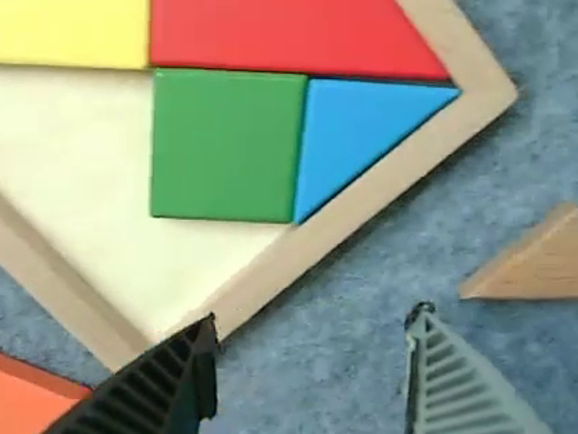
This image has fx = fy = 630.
<question>Distance of point (x=234, y=178) from camera < 0.06 m?</question>
<answer>no</answer>
<question>Which would the camera see as farther away: point (x=427, y=373) or point (x=385, y=338)?</question>
<answer>point (x=385, y=338)</answer>
<question>How far does point (x=175, y=203) lie from the point of view of this shot?</question>
<answer>approximately 0.15 m</answer>
<question>What's the depth to point (x=18, y=237)?</question>
<answer>approximately 0.16 m</answer>
<question>What's the range from the camera to point (x=197, y=298)?</question>
<answer>approximately 0.16 m</answer>
<question>Camera distance of point (x=506, y=296)?</question>
<answer>approximately 0.16 m</answer>
<question>How far from point (x=506, y=296) is point (x=427, y=373)?</question>
<answer>approximately 0.07 m</answer>
